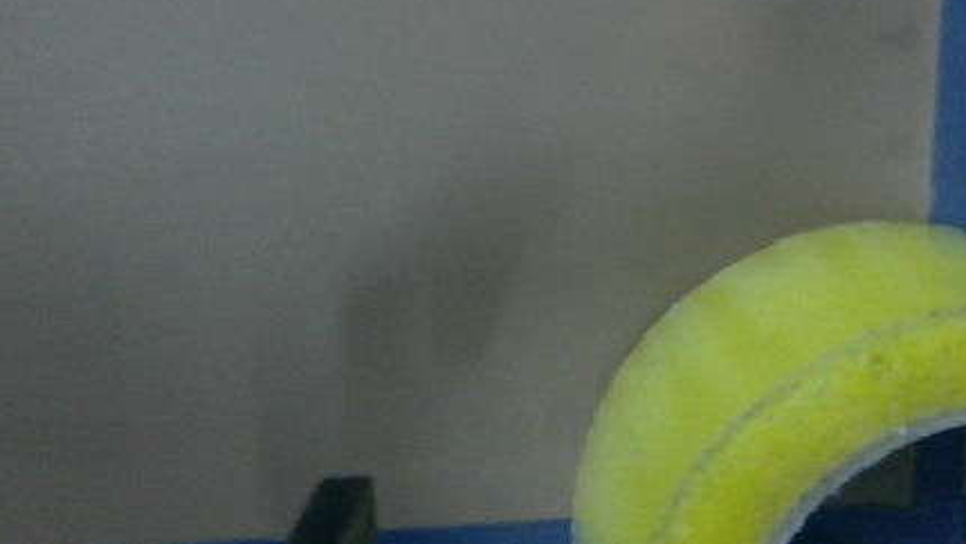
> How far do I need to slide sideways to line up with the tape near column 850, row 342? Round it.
For the tape near column 850, row 342: 0.02 meters right.
